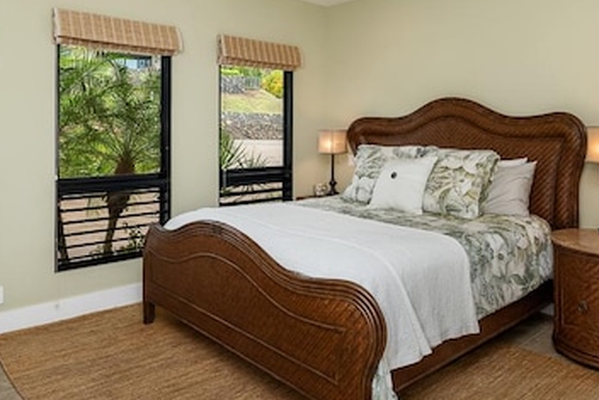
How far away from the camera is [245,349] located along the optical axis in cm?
272

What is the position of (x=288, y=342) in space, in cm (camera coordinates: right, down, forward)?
(-5, 64, 242)

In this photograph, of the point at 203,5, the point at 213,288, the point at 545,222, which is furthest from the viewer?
the point at 203,5

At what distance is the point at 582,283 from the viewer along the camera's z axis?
2.87m

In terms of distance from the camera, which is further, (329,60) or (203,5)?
(329,60)

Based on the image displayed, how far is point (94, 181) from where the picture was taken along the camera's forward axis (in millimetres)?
3776

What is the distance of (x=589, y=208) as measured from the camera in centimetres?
350

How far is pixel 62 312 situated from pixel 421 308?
2586 mm

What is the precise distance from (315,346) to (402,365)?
368 millimetres

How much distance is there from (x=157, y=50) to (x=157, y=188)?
109 cm

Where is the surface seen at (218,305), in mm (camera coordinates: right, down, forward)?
(-444, 567, 2890)

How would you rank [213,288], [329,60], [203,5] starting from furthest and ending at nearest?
[329,60] → [203,5] → [213,288]

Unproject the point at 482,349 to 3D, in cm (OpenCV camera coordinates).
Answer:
(110, 88, 317)

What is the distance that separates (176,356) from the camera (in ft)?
10.1

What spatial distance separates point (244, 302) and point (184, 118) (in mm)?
1996

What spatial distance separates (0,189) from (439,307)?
2820 millimetres

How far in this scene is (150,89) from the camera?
3.99 metres

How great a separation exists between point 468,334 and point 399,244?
638 mm

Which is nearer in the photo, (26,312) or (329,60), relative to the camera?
(26,312)

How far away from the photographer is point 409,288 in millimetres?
2306

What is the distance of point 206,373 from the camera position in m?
2.89

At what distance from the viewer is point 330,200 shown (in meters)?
4.07

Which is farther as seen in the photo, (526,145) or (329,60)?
(329,60)
